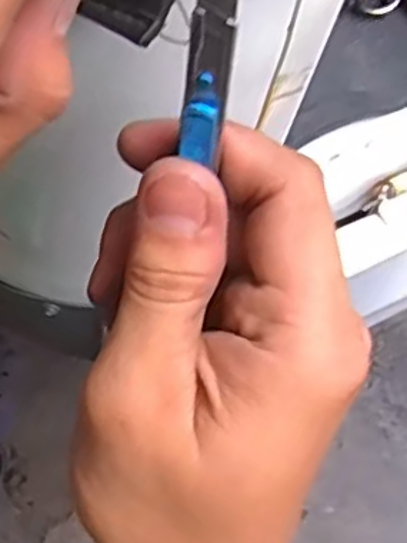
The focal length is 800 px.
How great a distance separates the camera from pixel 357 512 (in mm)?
1076

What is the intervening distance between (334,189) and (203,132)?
0.968 ft

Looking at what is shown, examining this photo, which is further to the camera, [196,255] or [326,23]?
[326,23]

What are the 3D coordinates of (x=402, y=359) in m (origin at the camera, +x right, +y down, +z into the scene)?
(0.297, 0.131, 1.241)

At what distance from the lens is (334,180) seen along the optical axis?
469 millimetres

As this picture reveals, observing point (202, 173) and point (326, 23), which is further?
point (326, 23)

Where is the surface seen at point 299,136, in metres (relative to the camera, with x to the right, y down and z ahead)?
(0.053, -0.076, 0.448)

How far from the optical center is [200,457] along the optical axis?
0.632 feet

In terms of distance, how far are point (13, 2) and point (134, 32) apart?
0.170 ft

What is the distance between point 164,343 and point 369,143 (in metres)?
0.308

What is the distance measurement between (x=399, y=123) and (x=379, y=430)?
74.6cm

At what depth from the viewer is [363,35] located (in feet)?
1.587

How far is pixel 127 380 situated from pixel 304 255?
0.170ft

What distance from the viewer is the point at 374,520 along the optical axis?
1.082 m

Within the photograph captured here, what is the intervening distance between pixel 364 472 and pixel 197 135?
986 millimetres

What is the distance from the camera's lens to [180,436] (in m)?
0.192

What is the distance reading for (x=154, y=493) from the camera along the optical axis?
7.76 inches

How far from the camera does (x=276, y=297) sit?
0.193 meters

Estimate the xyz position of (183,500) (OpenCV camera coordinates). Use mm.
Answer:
(-5, 55, 195)

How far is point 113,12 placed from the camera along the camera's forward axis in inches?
7.35
